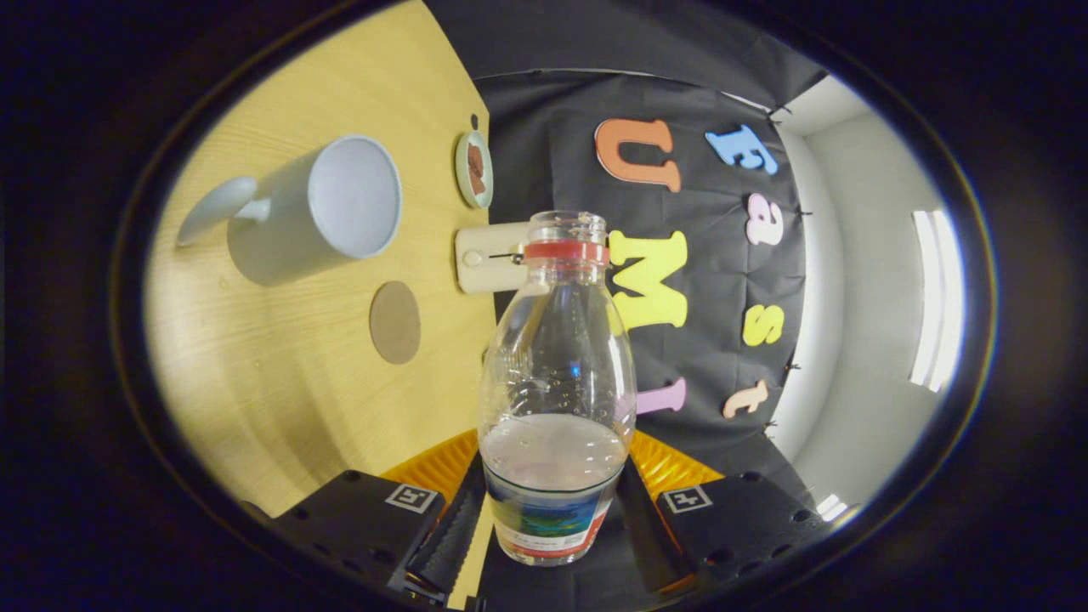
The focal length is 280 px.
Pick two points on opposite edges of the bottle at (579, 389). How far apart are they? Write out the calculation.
True size ≈ 5.6 cm
Endpoints: (481, 384), (636, 393)
Apparent size = √((636 - 481)² + (393 - 384)²) = 155 px
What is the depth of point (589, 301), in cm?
9.5
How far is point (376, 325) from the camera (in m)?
0.26
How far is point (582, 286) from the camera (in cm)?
9.6
